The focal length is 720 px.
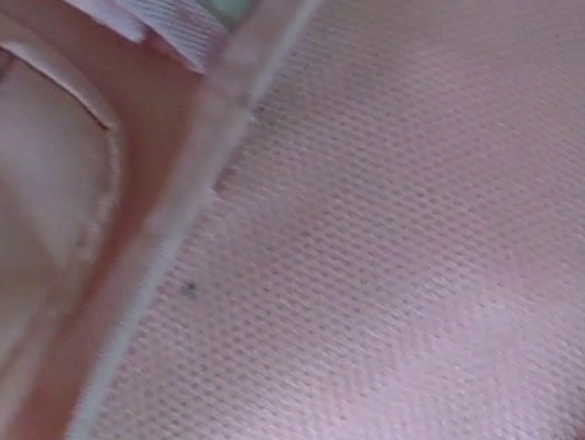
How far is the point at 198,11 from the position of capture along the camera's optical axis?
0.538ft

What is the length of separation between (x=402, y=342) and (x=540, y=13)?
0.086m

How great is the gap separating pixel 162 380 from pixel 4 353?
3.3 cm

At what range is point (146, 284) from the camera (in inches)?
5.44

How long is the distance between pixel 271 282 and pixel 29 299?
0.048 metres

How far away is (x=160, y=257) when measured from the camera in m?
0.140

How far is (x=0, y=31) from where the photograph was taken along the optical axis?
0.507 feet

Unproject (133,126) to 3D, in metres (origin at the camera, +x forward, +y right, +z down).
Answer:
(0.159, -0.034, -0.020)

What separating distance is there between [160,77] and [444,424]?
0.096 m

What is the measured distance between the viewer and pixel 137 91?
0.530 feet

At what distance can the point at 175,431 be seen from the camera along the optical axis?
130 mm

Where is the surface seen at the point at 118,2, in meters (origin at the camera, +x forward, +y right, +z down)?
(0.160, -0.038, -0.048)

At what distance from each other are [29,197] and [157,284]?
3.4cm

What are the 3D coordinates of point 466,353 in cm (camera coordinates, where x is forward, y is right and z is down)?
(14.0, 3.4, 2.6)

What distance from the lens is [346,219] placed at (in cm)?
14.2

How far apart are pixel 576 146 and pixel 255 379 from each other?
0.281 feet

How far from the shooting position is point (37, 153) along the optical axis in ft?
0.496

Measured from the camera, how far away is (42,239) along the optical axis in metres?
0.148
